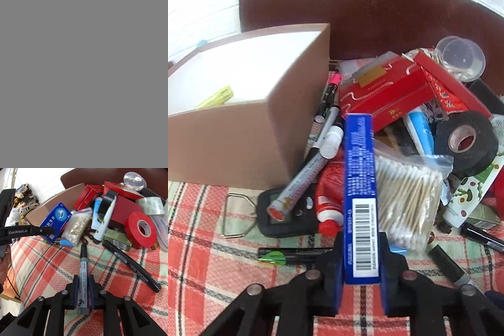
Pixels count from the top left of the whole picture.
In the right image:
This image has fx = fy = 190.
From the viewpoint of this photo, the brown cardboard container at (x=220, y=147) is 13.0 cm away.
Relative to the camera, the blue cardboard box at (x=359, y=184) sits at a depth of 11.1 cm.
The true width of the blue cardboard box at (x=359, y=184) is 1.9 cm.
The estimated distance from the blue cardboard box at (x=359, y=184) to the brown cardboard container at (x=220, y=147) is 12.7 cm.
